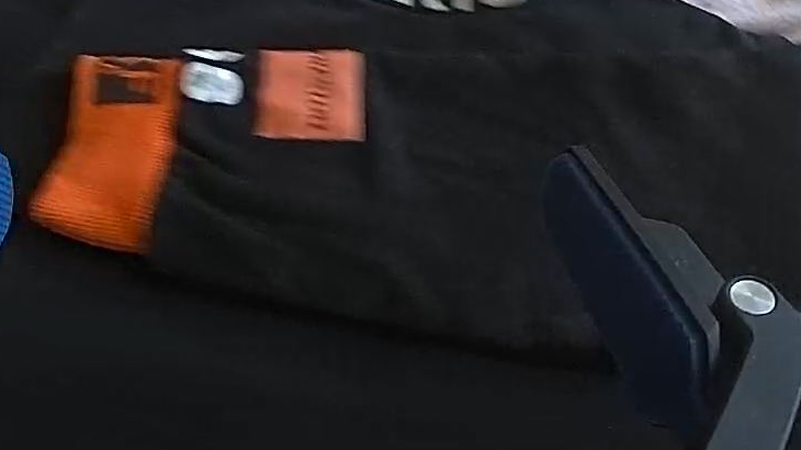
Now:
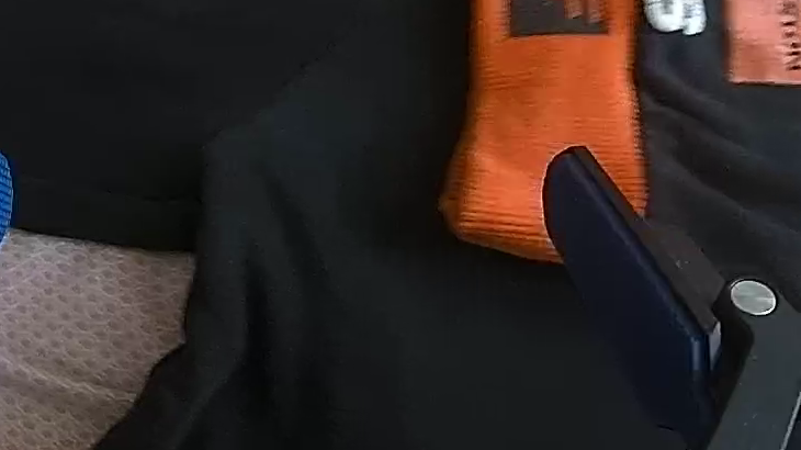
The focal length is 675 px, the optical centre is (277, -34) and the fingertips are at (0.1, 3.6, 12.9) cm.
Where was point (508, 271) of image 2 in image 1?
[74, 252]
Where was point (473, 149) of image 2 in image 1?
[53, 175]
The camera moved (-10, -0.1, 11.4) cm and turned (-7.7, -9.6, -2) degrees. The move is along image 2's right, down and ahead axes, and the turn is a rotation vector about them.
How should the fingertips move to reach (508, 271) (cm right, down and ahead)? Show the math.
Same point in image 1: (74, 252)
Lens distortion: too large to triangulate
Depth by eye ≈ 14.8 cm
Right of the camera ≈ 5.7 cm
Down from the camera ≈ 7.6 cm
From the fingertips = (right, down, depth) − fingertips = (5.7, 7.6, 14.8) − (0.1, 3.6, 12.9) = (5.6, 4.0, 1.9) cm
Between the fingers? no
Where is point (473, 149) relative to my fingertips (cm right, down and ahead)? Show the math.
Same point in image 1: (53, 175)
Lens distortion: too large to triangulate
Depth by eye ≈ 16.3 cm
Right of the camera ≈ 5.0 cm
Down from the camera ≈ 4.7 cm
From the fingertips = (right, down, depth) − fingertips = (5.0, 4.7, 16.3) − (0.1, 3.6, 12.9) = (4.9, 1.1, 3.4) cm
Between the fingers? no
